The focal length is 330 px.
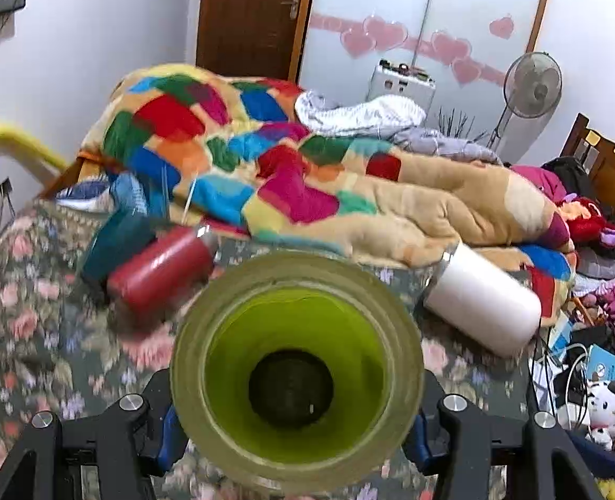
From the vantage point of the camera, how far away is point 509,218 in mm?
635

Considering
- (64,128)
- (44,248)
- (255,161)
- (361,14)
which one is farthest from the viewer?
(361,14)

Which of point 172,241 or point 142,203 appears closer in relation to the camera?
point 172,241

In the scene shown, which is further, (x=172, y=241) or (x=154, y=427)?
(x=172, y=241)

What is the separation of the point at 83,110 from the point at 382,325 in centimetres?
183.8

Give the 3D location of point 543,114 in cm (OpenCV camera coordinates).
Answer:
(137.1, -78.5, 138.1)

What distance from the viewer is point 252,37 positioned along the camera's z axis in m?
2.26

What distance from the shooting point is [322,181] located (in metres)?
0.71

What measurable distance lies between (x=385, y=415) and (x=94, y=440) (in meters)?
0.08

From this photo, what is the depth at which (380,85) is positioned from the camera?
162.8 cm

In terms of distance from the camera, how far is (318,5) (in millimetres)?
1605

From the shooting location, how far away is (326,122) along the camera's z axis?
0.95 m

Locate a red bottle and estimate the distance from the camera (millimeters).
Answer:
(159, 267), 296 millimeters

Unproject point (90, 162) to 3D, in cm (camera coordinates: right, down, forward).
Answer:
(-56.9, -23.5, 69.3)

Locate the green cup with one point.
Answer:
(296, 381)

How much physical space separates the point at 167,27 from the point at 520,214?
2533 mm

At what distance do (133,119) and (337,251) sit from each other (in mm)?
562

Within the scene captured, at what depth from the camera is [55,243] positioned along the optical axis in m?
0.45

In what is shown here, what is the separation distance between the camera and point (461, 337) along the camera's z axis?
349mm
